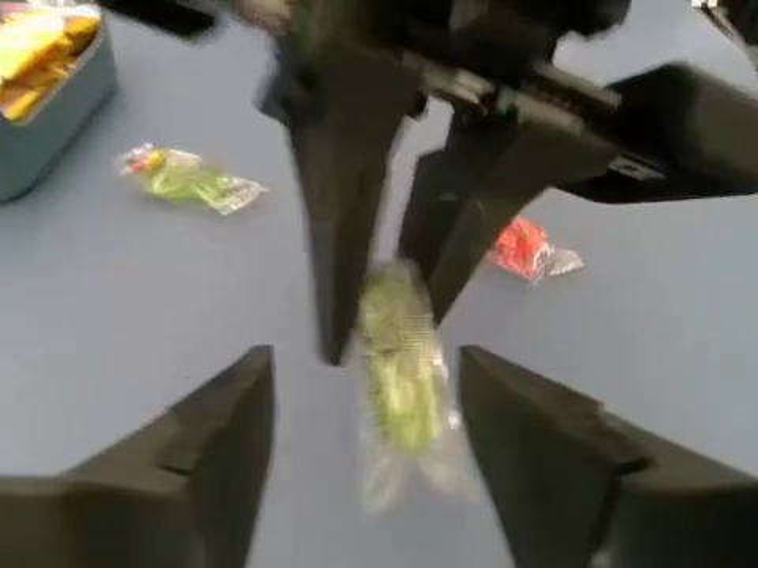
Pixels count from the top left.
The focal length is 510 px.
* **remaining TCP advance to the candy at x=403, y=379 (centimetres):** 1
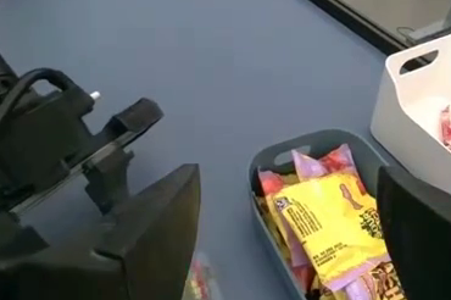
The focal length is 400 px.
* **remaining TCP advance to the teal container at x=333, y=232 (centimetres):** 12
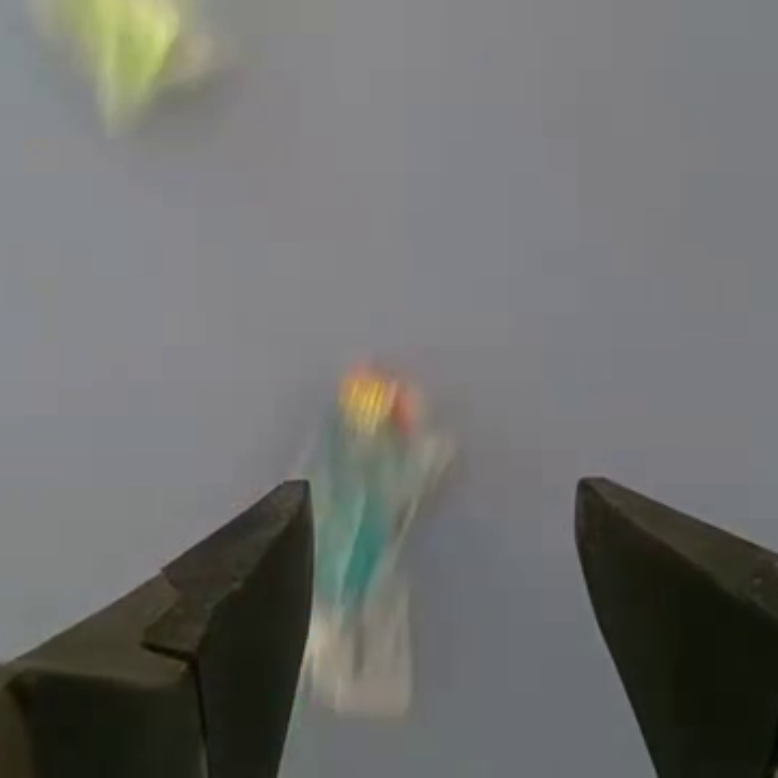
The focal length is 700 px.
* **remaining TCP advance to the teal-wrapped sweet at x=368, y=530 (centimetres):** 3
